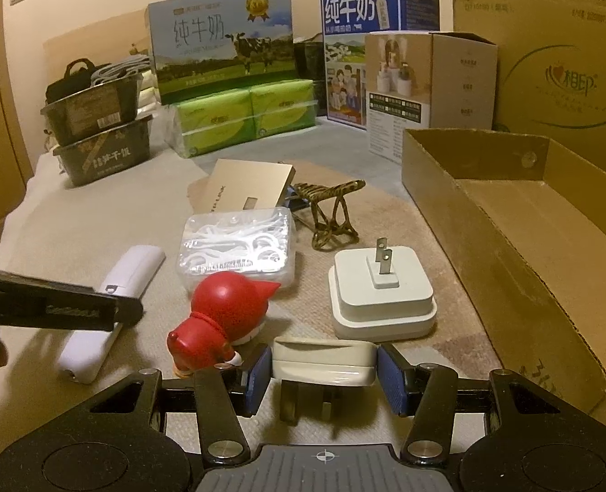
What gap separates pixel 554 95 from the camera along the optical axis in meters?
0.311

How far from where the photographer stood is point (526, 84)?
0.342 m

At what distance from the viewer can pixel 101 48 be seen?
1.184 meters

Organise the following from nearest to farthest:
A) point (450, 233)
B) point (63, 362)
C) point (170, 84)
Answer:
point (63, 362) < point (450, 233) < point (170, 84)

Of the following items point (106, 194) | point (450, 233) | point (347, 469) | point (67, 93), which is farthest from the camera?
point (67, 93)

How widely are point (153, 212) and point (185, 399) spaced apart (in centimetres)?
34.2

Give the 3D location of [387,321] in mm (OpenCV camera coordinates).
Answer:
(48, 43, 187)

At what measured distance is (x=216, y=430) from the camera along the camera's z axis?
62mm

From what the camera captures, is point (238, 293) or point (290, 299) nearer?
point (238, 293)

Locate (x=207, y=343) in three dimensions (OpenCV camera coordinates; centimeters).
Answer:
(-5.1, 5.0, 16.8)

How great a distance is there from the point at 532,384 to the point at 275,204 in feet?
0.780

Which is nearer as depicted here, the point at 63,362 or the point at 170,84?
the point at 63,362

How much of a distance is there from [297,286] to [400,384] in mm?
153

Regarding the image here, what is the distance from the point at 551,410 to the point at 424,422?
3.4 centimetres

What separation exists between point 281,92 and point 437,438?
612 mm

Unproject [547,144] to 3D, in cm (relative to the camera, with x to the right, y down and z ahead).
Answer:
(31.1, -13.9, 34.4)

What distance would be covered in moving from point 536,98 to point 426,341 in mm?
371

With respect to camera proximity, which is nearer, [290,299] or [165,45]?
[290,299]

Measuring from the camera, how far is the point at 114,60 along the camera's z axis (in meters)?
1.232

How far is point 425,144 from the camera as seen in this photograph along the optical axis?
1.170 feet

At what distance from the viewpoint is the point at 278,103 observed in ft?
1.909

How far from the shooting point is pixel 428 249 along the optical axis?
269 millimetres

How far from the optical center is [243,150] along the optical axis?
54.3 cm
